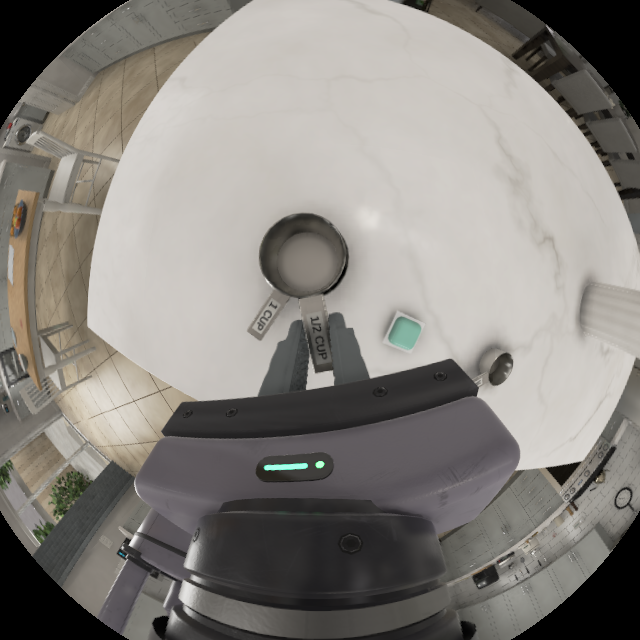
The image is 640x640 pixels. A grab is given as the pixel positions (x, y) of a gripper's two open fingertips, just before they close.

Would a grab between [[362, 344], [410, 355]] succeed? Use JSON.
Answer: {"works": false, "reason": "slips"}

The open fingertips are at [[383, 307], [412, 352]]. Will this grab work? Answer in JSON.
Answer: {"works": true}

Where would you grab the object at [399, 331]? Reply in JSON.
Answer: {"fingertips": [[381, 323], [421, 337]]}

